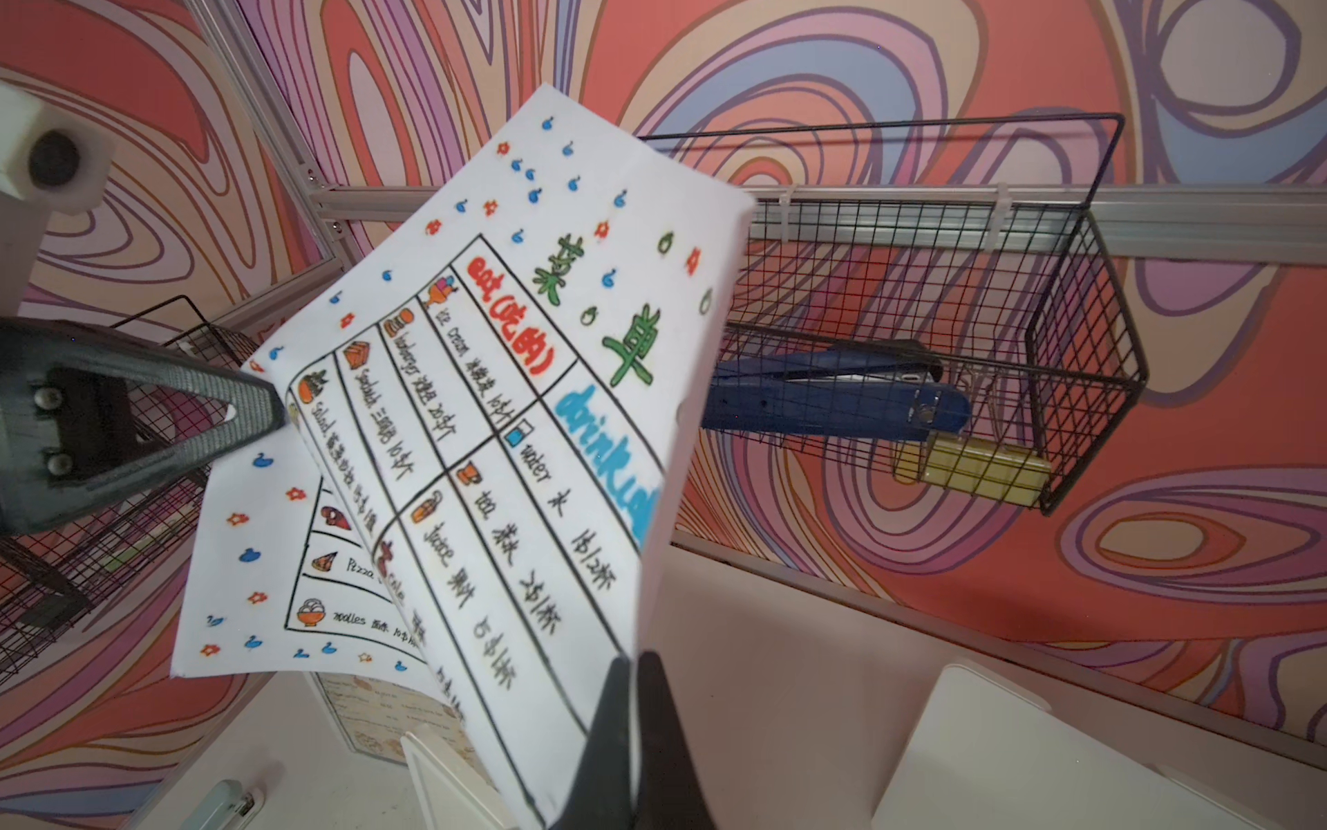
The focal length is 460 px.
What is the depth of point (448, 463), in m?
0.149
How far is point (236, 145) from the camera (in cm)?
56.1
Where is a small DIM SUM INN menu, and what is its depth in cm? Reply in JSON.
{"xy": [491, 378], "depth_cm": 15.6}
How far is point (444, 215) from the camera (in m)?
0.191
